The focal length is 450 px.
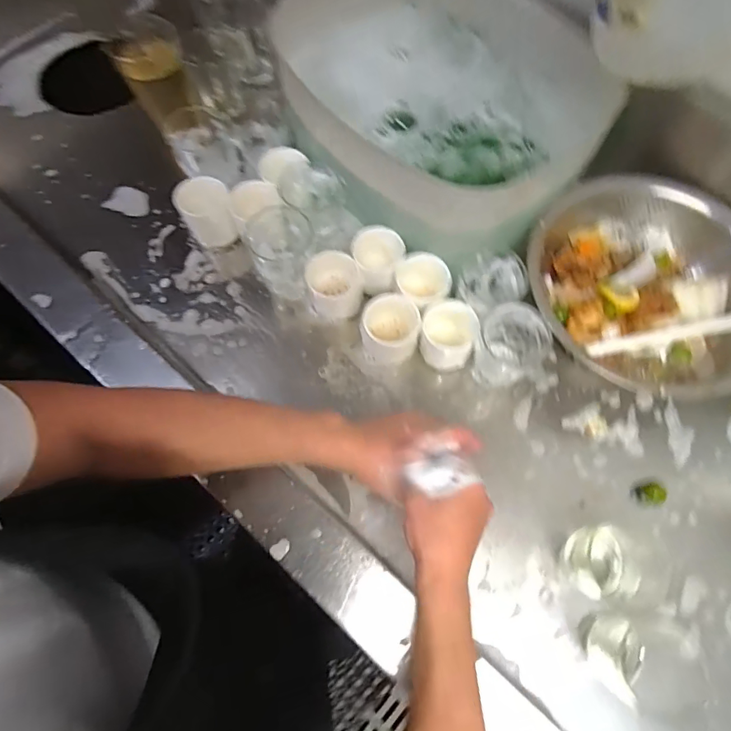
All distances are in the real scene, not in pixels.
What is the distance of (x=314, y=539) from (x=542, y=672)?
272 millimetres

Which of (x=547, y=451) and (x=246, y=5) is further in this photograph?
(x=246, y=5)

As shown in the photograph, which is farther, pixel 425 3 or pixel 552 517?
pixel 425 3

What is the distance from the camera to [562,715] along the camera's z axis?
0.417 meters

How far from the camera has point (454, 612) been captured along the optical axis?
34.9 cm

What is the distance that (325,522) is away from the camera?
18.87 inches

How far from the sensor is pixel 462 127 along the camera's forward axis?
1.810 feet

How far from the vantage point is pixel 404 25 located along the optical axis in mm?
592

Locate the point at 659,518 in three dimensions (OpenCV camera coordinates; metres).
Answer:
(0.342, 0.179, 0.491)

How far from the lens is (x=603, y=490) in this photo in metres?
0.507

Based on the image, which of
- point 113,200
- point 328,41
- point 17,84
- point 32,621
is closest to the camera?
point 32,621

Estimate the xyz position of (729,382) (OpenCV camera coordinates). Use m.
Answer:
(0.394, 0.020, 0.458)

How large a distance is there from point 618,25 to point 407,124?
23.5cm

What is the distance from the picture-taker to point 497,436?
54.1 centimetres

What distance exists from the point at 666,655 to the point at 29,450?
1.965ft

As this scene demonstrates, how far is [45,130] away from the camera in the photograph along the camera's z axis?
754 millimetres

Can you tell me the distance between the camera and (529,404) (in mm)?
546

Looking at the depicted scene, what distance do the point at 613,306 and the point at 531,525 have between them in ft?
0.912

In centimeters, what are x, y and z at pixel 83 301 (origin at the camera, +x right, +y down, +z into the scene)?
(-35.1, -7.8, 59.4)

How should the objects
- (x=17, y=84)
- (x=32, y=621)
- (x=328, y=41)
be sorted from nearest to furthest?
(x=32, y=621), (x=328, y=41), (x=17, y=84)

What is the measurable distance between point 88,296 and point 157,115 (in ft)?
0.859

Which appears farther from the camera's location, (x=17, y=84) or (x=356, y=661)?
(x=356, y=661)

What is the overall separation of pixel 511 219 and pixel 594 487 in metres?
0.338
